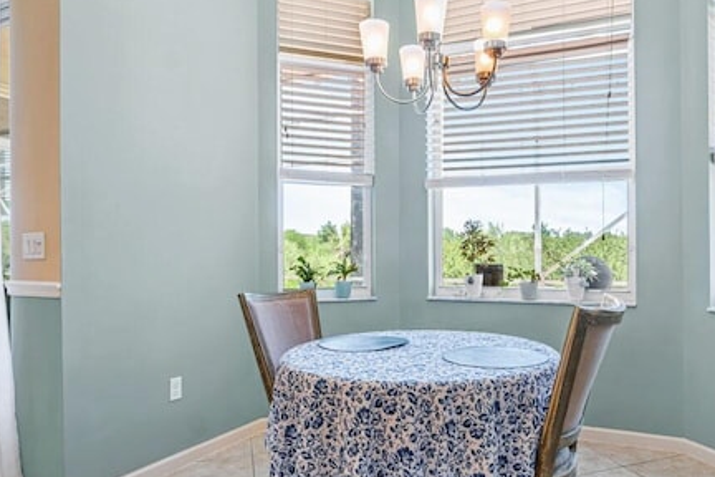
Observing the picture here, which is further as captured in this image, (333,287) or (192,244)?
(333,287)

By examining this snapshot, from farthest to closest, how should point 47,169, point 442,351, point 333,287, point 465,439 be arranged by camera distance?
point 333,287 > point 47,169 > point 442,351 > point 465,439

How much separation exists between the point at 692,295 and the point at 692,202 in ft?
1.62

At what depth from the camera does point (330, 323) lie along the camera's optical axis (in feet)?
11.8

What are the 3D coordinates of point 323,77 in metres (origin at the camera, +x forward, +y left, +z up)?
(3.72, 0.21, 1.06)

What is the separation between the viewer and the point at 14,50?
263 centimetres

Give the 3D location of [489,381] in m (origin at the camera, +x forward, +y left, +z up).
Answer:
(1.68, -0.40, -0.44)

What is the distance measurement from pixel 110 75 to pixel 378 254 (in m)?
1.83

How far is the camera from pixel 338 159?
3711mm

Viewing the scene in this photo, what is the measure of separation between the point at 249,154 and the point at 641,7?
242 cm

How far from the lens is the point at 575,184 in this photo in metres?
3.24

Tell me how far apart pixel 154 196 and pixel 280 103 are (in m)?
1.11

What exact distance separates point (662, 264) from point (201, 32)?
2833mm

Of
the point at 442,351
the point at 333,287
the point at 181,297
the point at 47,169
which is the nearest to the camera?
the point at 442,351

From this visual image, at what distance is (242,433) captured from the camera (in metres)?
3.36

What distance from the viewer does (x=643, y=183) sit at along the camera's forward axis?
9.84ft

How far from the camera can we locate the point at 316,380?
180 cm

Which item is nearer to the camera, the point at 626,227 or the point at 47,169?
the point at 47,169

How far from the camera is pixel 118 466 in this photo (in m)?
2.68

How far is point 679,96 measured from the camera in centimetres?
289

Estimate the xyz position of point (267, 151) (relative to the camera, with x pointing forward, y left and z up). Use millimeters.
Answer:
(3555, 551, 542)

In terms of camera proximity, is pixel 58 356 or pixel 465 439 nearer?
pixel 465 439

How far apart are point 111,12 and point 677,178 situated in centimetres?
296
